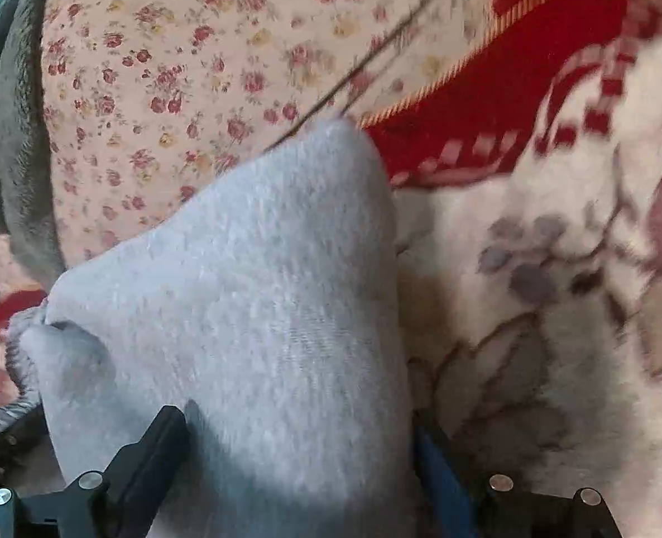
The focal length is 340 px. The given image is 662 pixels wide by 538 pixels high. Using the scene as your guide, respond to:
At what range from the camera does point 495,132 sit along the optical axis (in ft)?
0.860

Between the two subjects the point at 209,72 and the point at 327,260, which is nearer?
the point at 327,260

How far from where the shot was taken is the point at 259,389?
0.092m

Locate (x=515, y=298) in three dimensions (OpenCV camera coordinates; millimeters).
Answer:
(105, 13, 173)

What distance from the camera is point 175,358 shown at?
0.110m

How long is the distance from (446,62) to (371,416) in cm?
35.4

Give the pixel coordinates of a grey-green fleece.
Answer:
(4, 158)

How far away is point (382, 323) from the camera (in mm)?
111

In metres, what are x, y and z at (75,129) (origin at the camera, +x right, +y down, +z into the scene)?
(-0.397, -0.246, 0.406)

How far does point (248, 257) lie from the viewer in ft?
0.363

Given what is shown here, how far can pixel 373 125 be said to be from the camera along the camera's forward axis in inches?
13.56

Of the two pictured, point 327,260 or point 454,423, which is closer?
point 327,260

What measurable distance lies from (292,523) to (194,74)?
0.455 m

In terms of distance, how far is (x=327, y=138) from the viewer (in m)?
0.147

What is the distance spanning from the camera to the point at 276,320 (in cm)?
10.0

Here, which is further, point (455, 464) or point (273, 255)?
point (273, 255)

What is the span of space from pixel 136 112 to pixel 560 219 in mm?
495

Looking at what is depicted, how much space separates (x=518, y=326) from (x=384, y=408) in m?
0.110

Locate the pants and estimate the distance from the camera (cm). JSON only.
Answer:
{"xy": [255, 325], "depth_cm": 10.1}
